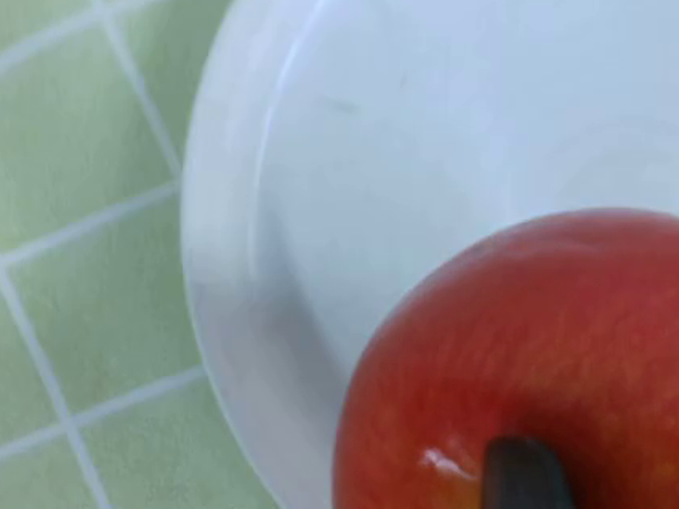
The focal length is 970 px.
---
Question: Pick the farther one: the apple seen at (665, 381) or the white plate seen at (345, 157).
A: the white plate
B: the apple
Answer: A

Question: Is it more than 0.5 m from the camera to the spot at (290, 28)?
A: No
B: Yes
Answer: A

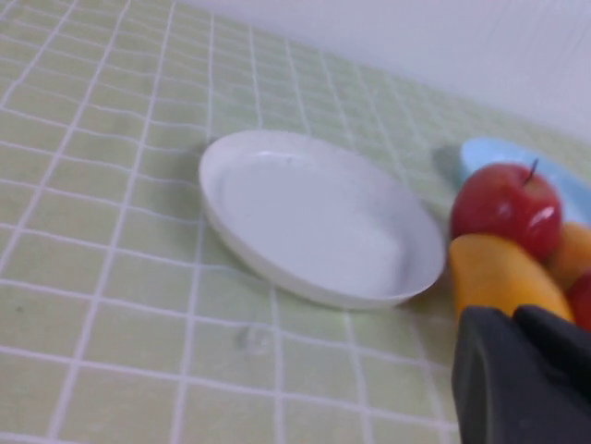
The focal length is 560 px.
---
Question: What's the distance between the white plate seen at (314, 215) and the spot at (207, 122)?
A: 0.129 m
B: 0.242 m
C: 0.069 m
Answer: A

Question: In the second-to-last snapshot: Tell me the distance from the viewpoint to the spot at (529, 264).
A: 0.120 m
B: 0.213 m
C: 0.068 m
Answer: A

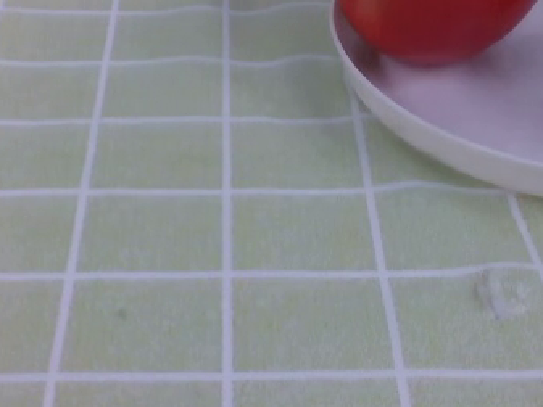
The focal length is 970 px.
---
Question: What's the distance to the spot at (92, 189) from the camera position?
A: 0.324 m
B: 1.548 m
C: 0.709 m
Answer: A

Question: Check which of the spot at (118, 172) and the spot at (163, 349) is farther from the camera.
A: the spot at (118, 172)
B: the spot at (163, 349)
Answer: A

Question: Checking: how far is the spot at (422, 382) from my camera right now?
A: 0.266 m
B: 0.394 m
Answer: A

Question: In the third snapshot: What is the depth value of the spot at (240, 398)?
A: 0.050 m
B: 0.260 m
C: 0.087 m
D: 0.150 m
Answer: B

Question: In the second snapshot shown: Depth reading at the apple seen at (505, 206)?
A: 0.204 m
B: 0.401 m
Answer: B

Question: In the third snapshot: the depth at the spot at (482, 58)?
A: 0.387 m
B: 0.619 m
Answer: A

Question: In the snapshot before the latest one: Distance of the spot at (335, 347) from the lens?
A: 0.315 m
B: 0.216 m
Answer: A

